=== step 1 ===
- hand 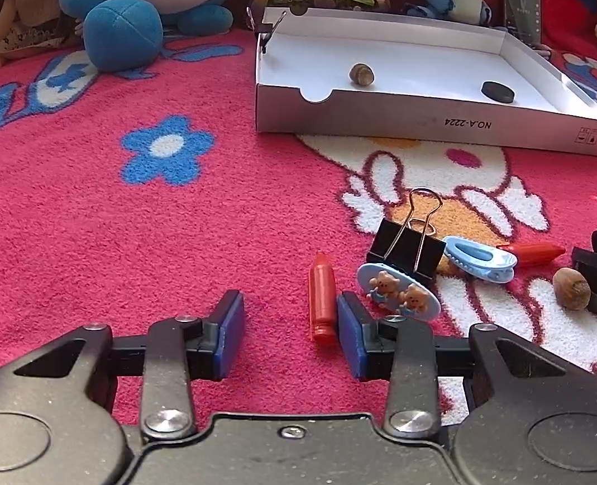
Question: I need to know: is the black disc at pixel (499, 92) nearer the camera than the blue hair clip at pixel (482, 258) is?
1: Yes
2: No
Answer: 2

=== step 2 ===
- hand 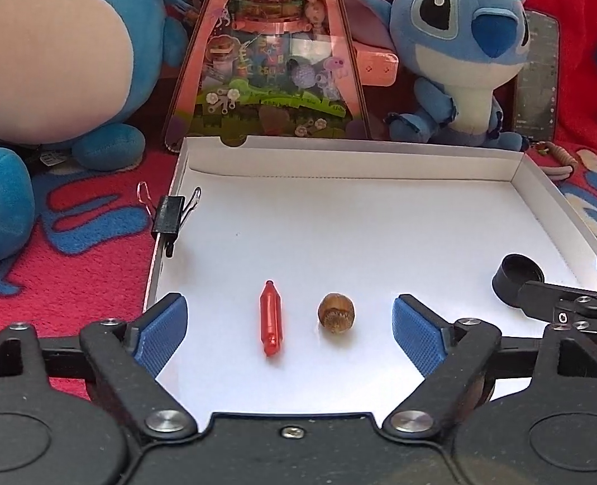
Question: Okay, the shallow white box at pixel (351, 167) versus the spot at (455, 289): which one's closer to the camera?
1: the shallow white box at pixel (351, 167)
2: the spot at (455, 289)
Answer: 2

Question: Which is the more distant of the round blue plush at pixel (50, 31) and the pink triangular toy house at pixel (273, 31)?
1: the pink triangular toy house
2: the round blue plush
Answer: 1

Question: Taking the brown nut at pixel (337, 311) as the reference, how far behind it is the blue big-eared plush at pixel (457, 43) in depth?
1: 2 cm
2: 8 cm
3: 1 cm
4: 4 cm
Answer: 2

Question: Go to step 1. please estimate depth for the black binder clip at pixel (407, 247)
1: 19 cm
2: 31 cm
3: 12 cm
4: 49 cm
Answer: 1

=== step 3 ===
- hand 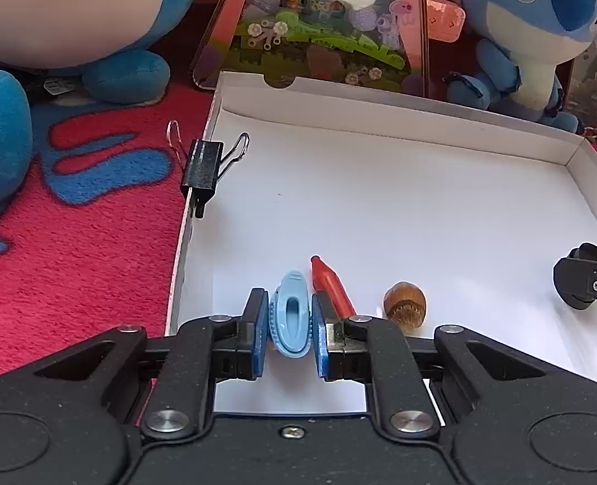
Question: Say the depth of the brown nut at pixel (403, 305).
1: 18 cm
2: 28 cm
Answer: 1

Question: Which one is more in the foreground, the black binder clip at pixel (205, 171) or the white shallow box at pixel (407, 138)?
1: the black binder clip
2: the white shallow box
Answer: 1

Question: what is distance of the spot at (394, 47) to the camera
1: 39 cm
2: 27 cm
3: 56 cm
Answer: 2

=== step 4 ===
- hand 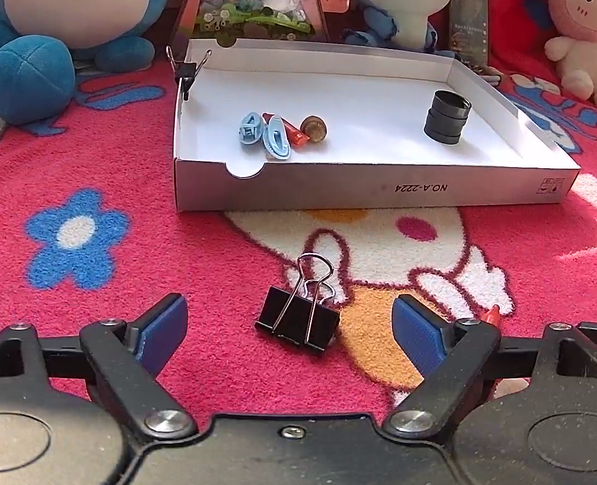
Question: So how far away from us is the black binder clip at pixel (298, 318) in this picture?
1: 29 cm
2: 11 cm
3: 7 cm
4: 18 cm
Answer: 4

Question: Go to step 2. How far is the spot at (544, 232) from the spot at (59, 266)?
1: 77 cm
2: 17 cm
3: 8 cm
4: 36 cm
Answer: 4

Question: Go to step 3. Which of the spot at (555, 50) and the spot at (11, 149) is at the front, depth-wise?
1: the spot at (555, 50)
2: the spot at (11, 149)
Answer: 2

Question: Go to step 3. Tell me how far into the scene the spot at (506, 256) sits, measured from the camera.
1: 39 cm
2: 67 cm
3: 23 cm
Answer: 3

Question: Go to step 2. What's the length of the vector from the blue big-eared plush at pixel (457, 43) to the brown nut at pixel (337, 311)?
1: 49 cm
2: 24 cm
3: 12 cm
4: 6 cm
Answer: 2

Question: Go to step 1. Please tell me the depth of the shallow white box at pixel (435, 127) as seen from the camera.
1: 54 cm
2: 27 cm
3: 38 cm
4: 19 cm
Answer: 2

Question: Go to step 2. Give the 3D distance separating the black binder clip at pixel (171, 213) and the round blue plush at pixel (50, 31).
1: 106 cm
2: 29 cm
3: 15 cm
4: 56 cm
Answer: 3

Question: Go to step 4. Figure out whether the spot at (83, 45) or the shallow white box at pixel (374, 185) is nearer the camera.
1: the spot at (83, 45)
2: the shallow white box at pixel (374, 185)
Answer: 2

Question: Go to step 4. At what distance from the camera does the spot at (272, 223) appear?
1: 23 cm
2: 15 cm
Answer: 1

